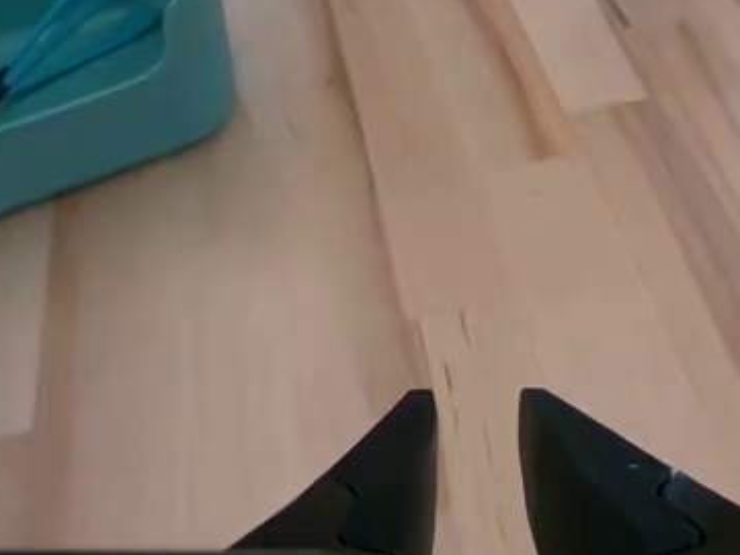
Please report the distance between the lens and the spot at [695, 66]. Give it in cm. 31.2 cm
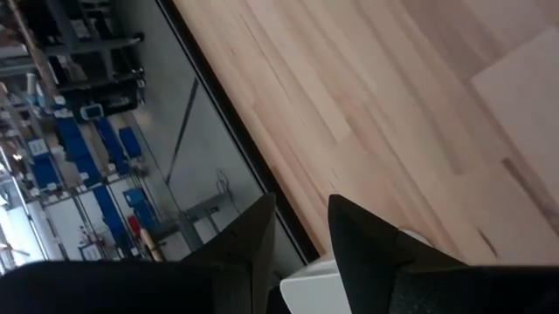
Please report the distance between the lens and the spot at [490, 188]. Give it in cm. 17.9 cm
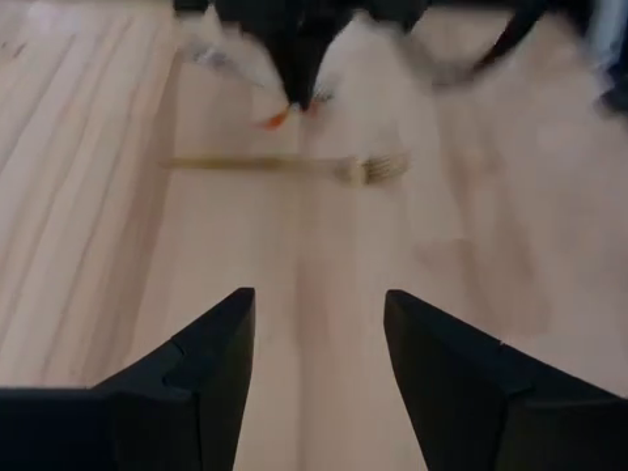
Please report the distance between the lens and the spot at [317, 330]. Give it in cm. 29.4 cm
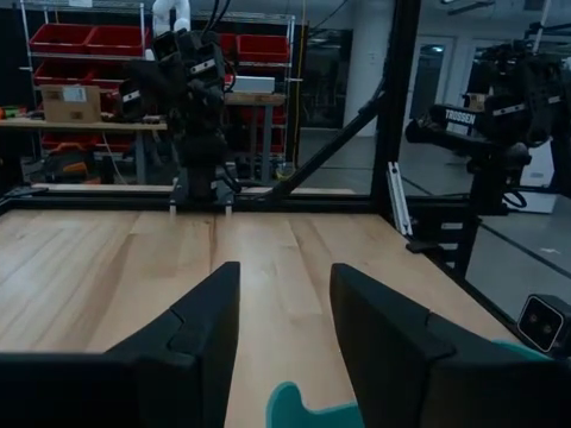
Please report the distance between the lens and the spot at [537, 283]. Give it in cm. 253.0 cm
